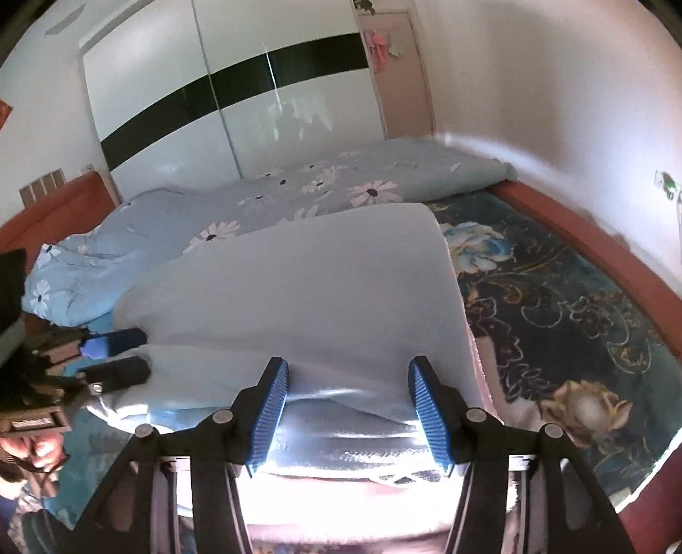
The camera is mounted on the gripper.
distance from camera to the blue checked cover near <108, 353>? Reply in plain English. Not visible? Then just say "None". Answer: None
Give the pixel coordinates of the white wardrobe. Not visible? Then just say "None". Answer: <212, 95>
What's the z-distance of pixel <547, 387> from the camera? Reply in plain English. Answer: Around 21.2 centimeters.
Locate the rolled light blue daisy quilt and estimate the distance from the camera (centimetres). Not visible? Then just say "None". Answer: <257, 199>, 94.1 centimeters
